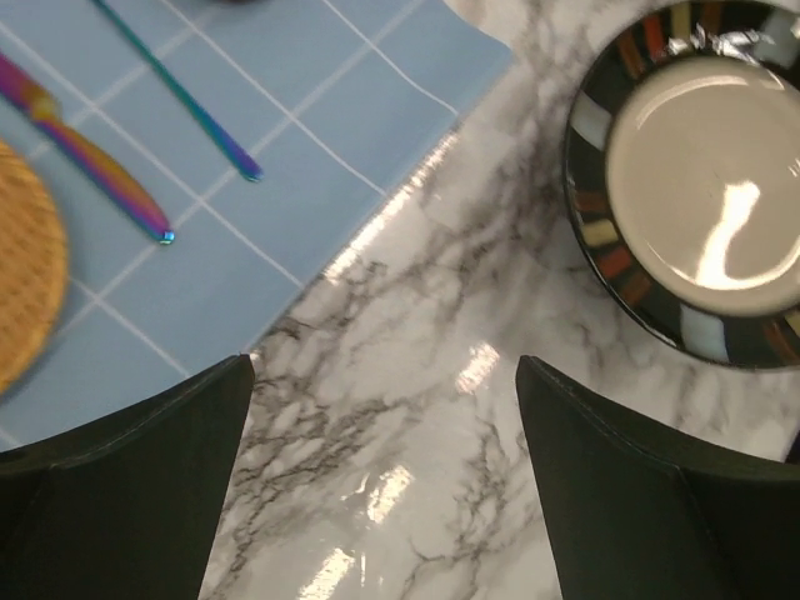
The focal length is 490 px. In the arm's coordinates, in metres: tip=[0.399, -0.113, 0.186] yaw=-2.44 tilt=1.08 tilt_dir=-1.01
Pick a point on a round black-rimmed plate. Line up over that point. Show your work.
Round black-rimmed plate: at (688, 30)
Spot straight below the gripper: (330, 383)
Gap right in the picture ≈ 0.193 m
Gap up in the picture ≈ 0.200 m
Picture right, in the arm's axes = (cos(yaw), sin(yaw)) = (cos(-2.44), sin(-2.44)) = (-0.764, -0.645)
Picture up, in the arm's axes = (-sin(yaw), cos(yaw)) = (0.645, -0.764)
Move = gap right × picture right + gap up × picture up = 0.193 × (-0.764, -0.645) + 0.200 × (0.645, -0.764) = (-0.018, -0.277) m
Goal = tip + move = (0.399, -0.113) + (-0.018, -0.277) = (0.381, -0.390) m
Length of the move = √((-0.018)² + (-0.277)²) = 0.278 m
Lined up to begin with (within 0.02 m)? 0.278 ≥ 0.02, so no
